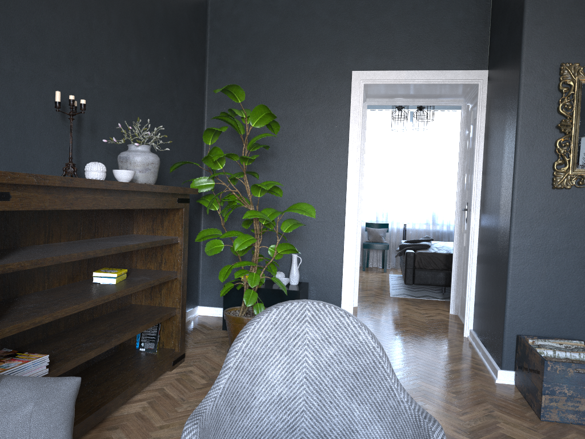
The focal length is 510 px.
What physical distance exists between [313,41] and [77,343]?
3.27 metres

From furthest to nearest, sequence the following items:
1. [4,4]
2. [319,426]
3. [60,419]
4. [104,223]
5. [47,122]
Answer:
[104,223] > [47,122] > [4,4] > [319,426] > [60,419]

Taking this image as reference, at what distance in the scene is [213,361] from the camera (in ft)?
11.3

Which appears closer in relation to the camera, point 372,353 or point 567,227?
point 372,353

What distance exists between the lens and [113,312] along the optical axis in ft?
10.4

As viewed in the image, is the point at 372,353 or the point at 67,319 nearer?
the point at 372,353

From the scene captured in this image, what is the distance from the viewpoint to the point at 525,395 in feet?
9.76

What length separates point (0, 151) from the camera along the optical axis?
227 centimetres

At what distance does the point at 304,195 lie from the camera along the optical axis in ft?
15.1

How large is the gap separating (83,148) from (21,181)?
1206 millimetres

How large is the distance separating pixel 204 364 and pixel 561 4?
3219mm

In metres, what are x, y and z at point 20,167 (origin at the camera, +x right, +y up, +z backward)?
(-1.29, 0.28, -2.40)

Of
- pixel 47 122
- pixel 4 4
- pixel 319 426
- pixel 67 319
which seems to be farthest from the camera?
pixel 67 319

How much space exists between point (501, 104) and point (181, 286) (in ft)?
8.56

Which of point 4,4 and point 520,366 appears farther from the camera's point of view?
point 520,366

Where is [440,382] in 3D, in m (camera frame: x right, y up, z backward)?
(0.94, -0.98, -3.22)

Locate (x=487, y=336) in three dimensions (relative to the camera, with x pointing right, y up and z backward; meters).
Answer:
(1.45, -0.81, -3.77)

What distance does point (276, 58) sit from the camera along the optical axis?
4.60 m

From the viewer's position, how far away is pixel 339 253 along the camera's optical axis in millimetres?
4576

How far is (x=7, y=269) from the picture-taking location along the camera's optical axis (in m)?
1.81

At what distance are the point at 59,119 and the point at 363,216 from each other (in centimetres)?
683

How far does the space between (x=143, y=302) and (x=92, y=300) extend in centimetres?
109

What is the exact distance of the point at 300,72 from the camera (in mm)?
4571
